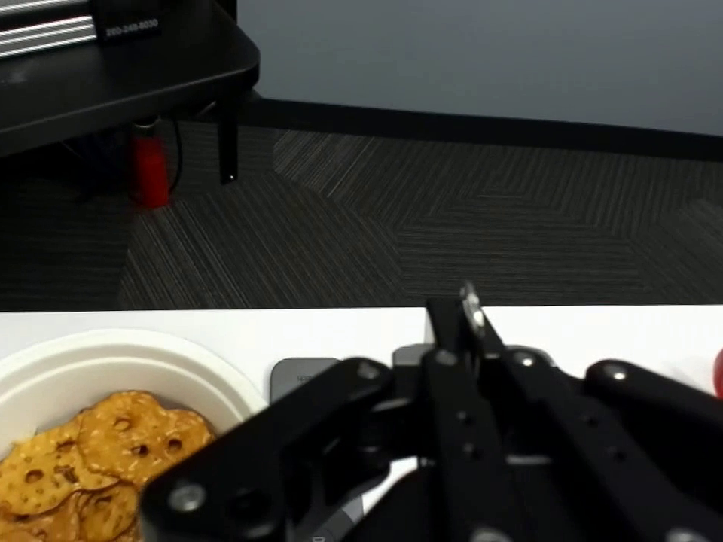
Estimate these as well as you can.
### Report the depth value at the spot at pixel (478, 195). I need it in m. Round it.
Approximately 1.53 m.

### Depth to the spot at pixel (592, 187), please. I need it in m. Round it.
Approximately 1.63 m.

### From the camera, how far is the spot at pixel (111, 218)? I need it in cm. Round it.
Approximately 129 cm.

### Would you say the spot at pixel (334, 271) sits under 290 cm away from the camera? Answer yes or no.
Yes.

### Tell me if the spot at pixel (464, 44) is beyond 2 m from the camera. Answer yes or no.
No.

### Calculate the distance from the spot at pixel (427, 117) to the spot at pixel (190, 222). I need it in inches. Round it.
Approximately 28 in.

